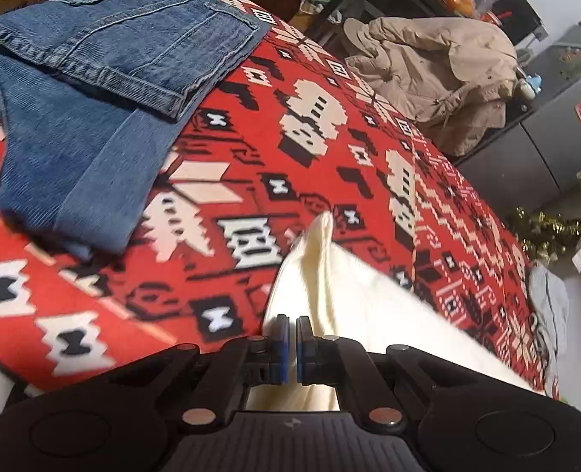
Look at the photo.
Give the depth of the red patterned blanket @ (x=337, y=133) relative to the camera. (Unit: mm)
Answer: around 306 mm
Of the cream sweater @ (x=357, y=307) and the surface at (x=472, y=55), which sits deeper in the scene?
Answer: the surface at (x=472, y=55)
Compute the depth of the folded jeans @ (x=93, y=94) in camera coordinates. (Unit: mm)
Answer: around 150 mm
